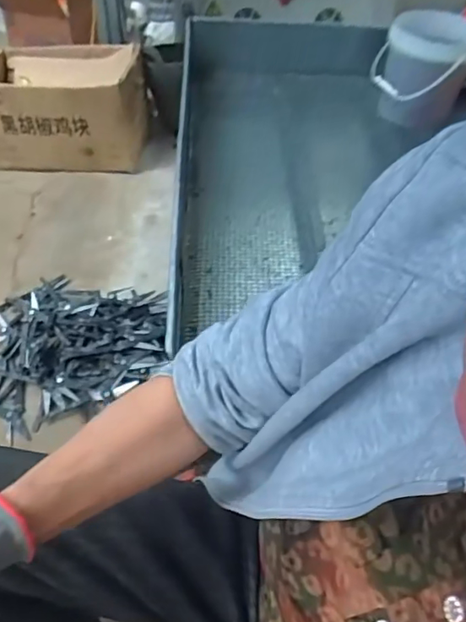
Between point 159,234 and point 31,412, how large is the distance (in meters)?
0.63

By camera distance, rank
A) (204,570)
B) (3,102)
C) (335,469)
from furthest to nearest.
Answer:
1. (3,102)
2. (204,570)
3. (335,469)

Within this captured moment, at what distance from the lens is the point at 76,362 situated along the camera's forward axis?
1112 mm

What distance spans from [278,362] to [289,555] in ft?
0.38

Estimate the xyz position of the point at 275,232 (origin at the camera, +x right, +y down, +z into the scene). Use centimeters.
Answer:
(9.3, -17.1, 122.6)

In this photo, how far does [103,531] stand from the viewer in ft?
1.47

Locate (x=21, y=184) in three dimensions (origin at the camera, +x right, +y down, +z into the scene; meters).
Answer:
(-0.609, -0.362, 1.575)

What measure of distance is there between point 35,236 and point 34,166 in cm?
27.9

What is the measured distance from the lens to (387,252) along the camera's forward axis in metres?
0.27

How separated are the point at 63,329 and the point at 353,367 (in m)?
0.97

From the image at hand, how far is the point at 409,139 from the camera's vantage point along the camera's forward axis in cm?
147.0

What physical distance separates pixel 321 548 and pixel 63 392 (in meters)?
0.84

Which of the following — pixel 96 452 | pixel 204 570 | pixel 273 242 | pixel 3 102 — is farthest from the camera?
pixel 3 102

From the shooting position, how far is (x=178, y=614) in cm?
47.0

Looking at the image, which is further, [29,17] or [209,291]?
[29,17]

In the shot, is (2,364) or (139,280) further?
(139,280)

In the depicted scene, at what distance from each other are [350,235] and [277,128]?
1320mm

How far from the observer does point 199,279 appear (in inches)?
41.77

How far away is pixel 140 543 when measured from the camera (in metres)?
0.46

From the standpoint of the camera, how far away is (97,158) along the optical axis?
158.4 cm

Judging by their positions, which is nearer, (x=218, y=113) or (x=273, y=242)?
(x=273, y=242)

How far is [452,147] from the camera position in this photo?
10.38 inches

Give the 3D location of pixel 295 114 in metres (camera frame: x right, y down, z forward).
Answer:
(0.171, -0.536, 1.545)
